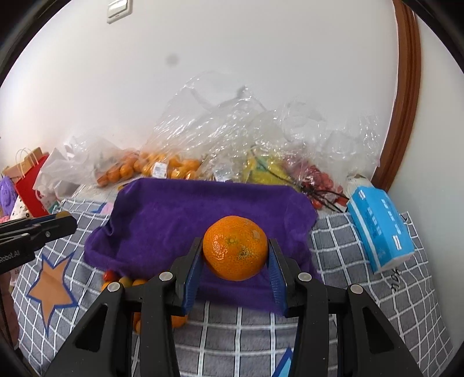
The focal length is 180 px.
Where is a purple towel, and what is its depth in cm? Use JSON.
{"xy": [157, 217], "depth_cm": 31.5}
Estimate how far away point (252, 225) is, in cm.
11.1
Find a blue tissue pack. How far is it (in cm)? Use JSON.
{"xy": [380, 229], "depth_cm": 21.0}
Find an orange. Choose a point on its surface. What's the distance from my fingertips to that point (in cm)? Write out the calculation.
Where the fingertips would meet: at (236, 246), depth ≈ 12.9 cm
Orange: at (234, 242), depth ≈ 9.9 cm
Ahead = object depth - fingertip depth = 9.9 - 12.9 = -3.0 cm
Right of the fingertips ≈ -0.1 cm
Down from the fingertips ≈ -1.1 cm
Straight-line distance = √(ahead² + right² + down²) = √((-3.0)² + (-0.1)² + (-1.1)²) = 3.2 cm
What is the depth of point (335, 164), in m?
0.36
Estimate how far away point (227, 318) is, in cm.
18.9
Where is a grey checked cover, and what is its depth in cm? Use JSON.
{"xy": [221, 340], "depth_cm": 16.5}
